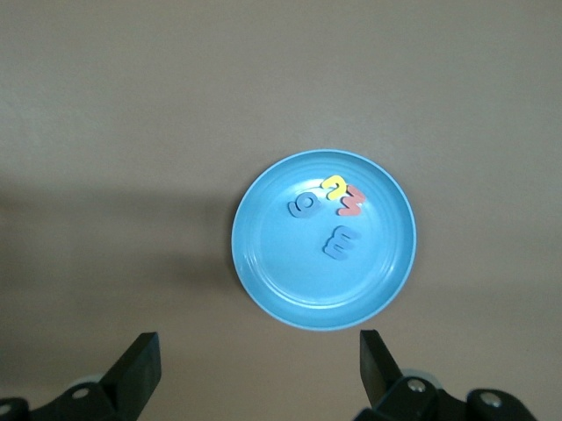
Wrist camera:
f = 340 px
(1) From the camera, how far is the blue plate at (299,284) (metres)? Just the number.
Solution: 0.38
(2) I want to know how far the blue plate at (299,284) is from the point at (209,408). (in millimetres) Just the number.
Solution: 189
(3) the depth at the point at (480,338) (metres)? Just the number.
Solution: 0.40
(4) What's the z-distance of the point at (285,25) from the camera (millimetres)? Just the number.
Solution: 358
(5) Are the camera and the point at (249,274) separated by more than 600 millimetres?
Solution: No.
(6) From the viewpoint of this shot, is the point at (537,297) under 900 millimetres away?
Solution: Yes.
